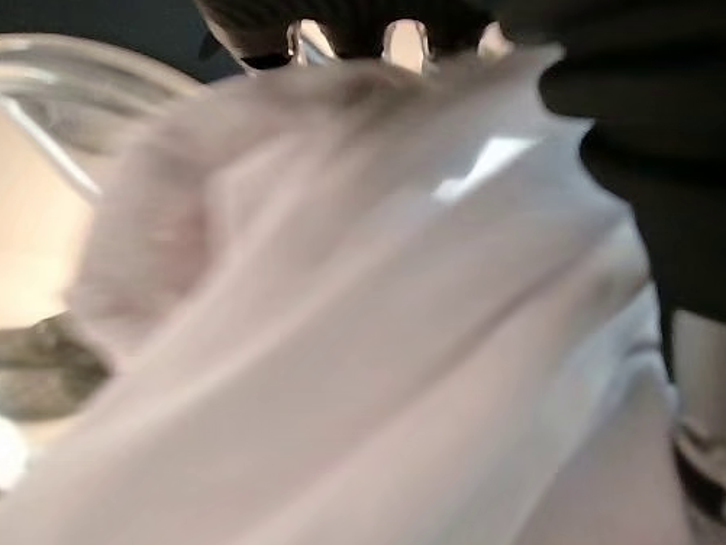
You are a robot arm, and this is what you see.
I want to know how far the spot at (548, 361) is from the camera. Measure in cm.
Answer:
11.6 cm.
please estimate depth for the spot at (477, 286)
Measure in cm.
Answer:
12.6 cm.
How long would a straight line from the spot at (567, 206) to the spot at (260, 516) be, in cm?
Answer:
11.8 cm.
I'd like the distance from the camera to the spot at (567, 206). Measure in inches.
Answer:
5.2 in.
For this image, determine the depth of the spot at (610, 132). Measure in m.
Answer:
0.076 m.
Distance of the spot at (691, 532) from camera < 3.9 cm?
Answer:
No.
